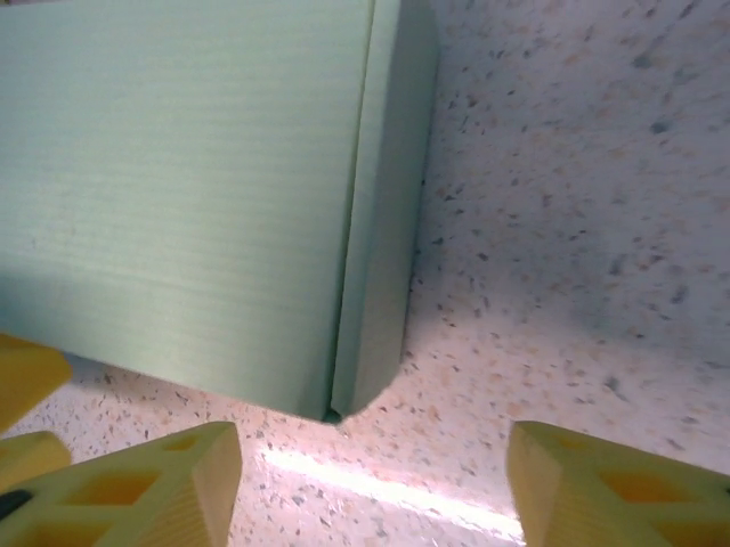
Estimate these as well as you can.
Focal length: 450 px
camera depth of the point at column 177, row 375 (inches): 4.6
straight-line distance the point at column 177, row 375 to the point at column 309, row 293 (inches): 1.8
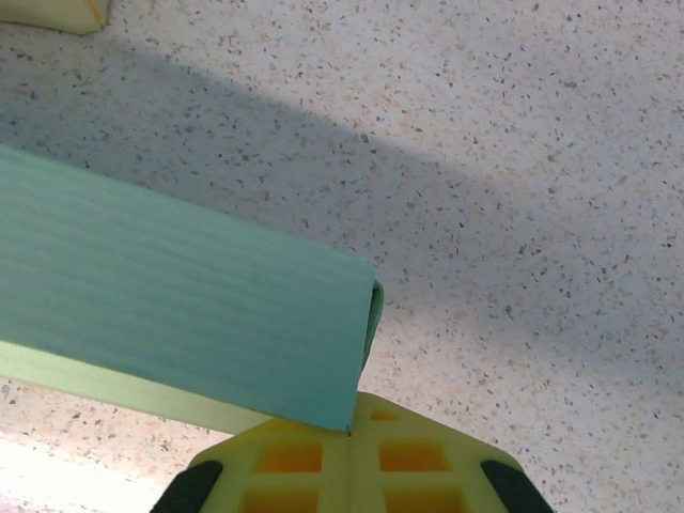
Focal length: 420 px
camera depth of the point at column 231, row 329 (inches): 3.0
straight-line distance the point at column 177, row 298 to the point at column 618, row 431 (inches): 9.2
